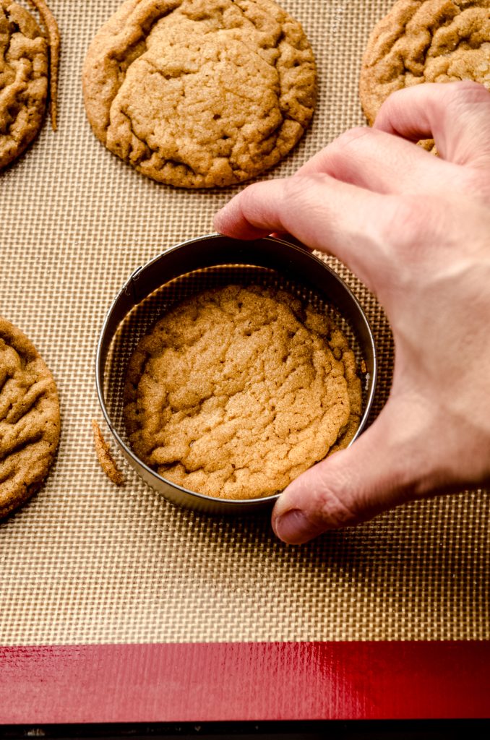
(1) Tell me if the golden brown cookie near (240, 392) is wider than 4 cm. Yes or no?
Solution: yes
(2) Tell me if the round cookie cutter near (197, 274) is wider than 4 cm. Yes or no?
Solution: yes
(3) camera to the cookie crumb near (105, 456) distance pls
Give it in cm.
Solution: 33.5
